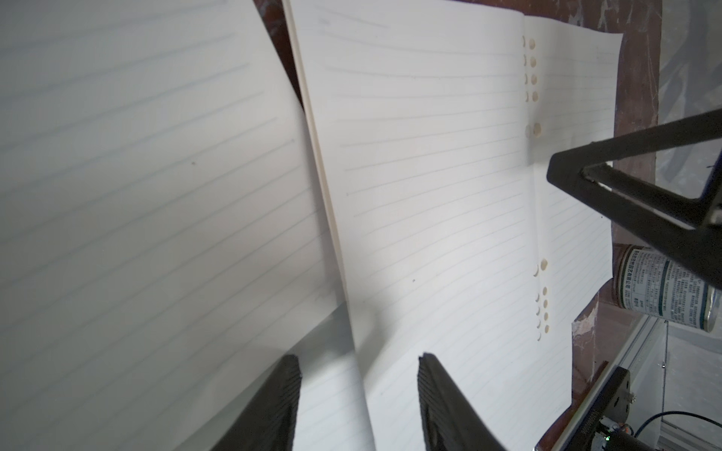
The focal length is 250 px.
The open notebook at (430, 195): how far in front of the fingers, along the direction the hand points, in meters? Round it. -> 0.05 m
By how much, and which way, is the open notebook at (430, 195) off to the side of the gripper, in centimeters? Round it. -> right 3 cm
